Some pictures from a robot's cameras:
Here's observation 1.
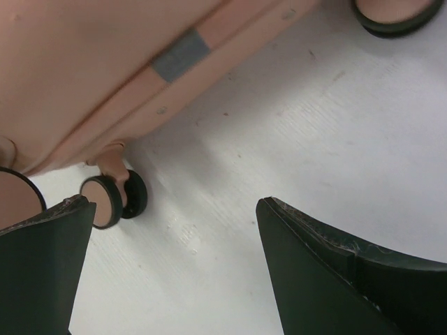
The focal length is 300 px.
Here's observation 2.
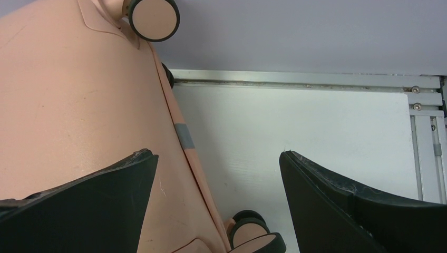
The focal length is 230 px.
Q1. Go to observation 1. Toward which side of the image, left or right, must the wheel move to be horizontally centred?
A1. Left

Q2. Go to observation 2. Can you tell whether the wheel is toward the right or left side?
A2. Left

